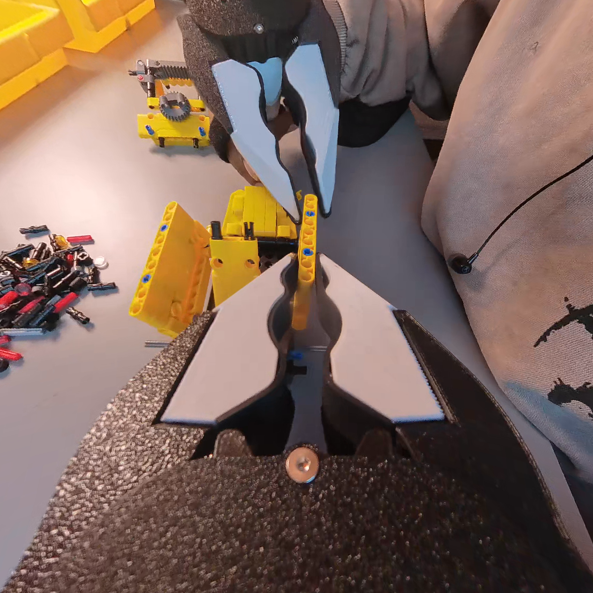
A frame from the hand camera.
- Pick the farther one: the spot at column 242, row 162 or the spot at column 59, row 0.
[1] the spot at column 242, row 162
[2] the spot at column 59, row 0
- [2] the spot at column 59, row 0
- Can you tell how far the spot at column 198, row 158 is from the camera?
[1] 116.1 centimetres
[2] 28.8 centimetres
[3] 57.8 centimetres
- [2] 28.8 centimetres
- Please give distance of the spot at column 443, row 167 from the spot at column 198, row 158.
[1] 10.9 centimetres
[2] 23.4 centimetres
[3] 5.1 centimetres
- [2] 23.4 centimetres
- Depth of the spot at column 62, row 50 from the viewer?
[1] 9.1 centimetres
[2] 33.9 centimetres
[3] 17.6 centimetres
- [2] 33.9 centimetres
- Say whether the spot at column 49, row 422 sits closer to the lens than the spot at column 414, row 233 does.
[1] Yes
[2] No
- [1] Yes
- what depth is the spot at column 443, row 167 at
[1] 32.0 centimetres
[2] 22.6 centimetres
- [2] 22.6 centimetres
